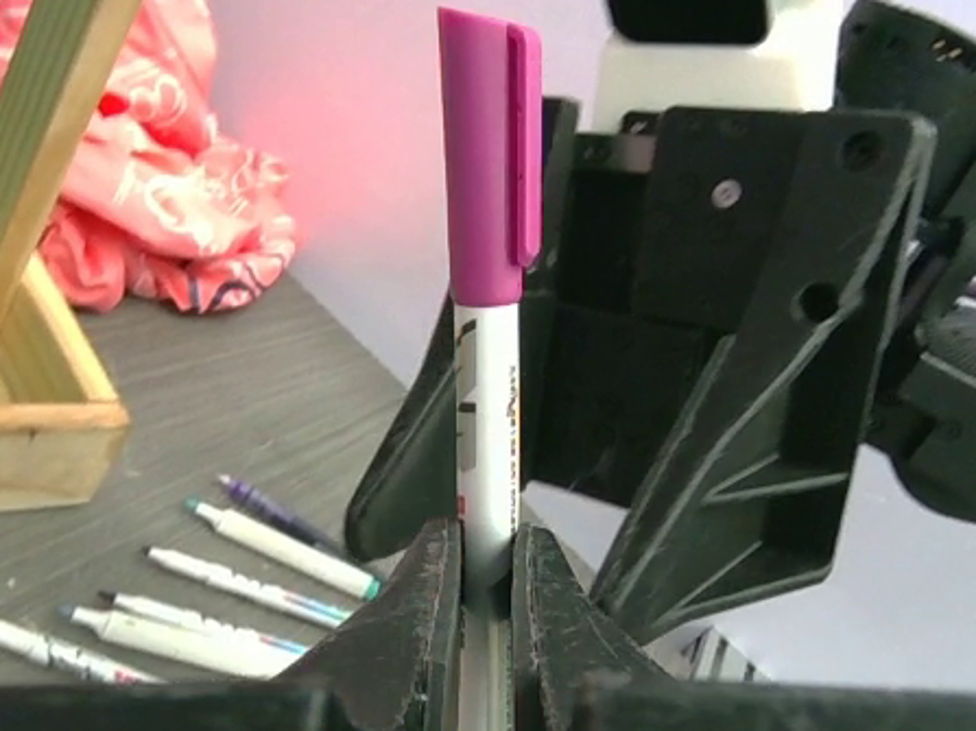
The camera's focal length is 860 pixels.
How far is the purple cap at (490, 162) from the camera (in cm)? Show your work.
Physical size ≈ 3.8 cm
Endpoints: (490, 18), (490, 306)
Size in the image = 306 - 18 = 288 px
Depth = focal length × physical size / size in the image = 860 × 3.8 / 288 = 11.3 cm
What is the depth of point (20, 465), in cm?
35.0
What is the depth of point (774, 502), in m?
0.19
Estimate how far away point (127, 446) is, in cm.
44.0
